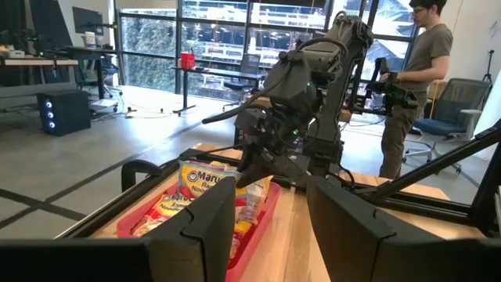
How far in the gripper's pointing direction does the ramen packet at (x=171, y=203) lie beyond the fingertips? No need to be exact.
about 0.24 m
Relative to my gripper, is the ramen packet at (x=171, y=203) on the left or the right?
left
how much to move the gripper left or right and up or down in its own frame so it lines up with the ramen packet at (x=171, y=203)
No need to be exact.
0.14 m left, then 0.17 m down
